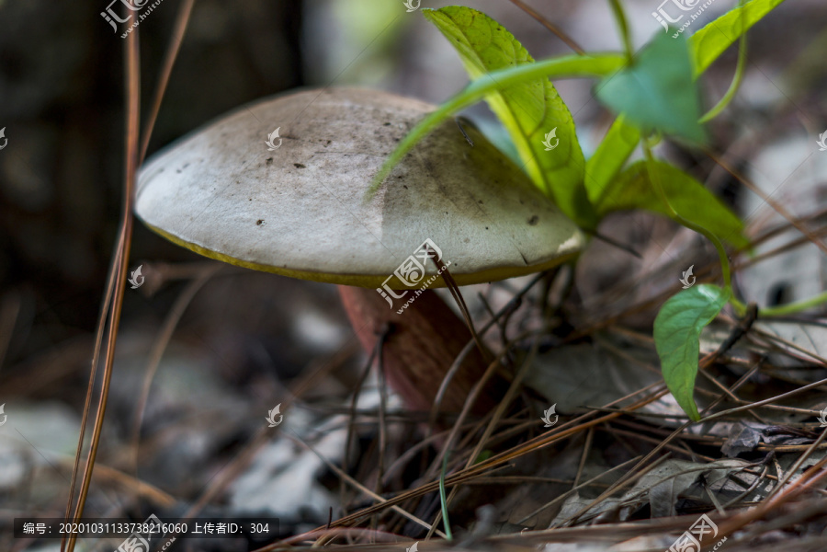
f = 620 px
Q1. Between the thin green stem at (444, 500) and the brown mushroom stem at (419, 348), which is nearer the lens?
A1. The thin green stem is closer.

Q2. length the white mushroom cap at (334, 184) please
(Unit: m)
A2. Best guess, 0.083 metres.

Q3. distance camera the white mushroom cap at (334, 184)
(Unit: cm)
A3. About 11.4 centimetres.

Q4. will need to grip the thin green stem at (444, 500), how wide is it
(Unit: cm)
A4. Around 0.1 centimetres across.

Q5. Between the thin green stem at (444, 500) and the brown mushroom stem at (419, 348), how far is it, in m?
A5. Looks like 0.039 metres.

